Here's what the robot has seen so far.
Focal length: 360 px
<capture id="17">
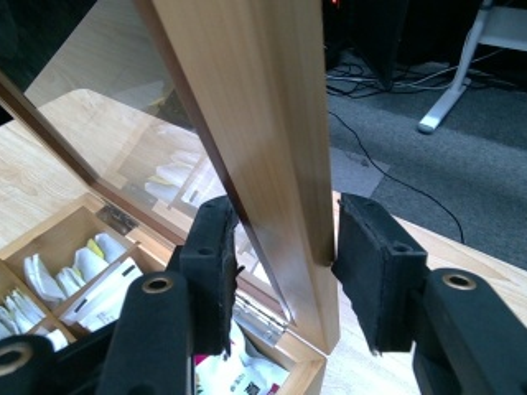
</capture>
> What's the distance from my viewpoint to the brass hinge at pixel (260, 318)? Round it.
8 inches
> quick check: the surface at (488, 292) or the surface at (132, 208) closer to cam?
the surface at (488, 292)
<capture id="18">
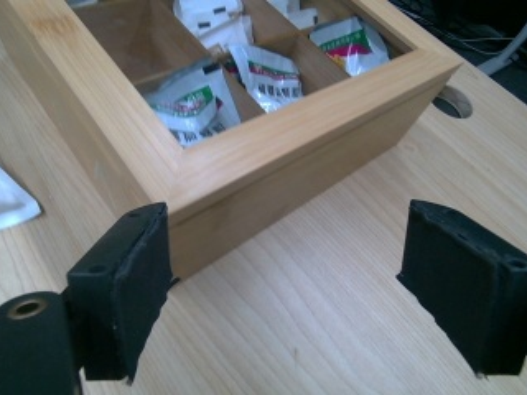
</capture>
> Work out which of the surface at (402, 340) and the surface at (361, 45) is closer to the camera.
the surface at (402, 340)
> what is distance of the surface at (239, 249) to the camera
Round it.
9 inches
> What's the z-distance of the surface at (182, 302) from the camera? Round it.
8 inches
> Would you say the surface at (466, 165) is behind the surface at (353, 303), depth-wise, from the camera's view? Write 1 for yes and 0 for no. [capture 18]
1
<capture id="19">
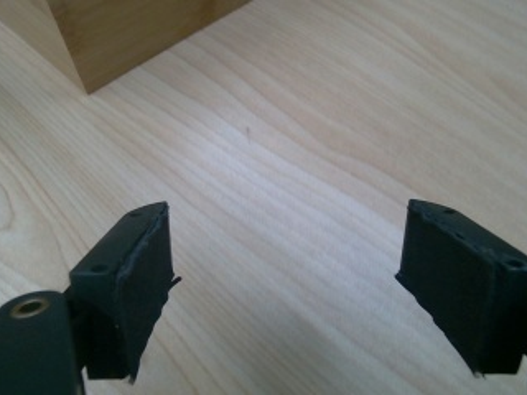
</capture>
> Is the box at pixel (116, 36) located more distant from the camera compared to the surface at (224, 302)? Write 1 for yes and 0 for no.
1
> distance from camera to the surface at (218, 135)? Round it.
7 inches
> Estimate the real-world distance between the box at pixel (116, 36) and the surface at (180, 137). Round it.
2 inches
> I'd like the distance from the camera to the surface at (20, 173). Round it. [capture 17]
17 inches
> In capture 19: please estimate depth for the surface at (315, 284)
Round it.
6 inches
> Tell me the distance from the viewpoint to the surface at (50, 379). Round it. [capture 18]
2 inches
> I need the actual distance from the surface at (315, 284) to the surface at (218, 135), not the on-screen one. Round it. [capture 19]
3 inches
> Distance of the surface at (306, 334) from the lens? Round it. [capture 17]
7 inches
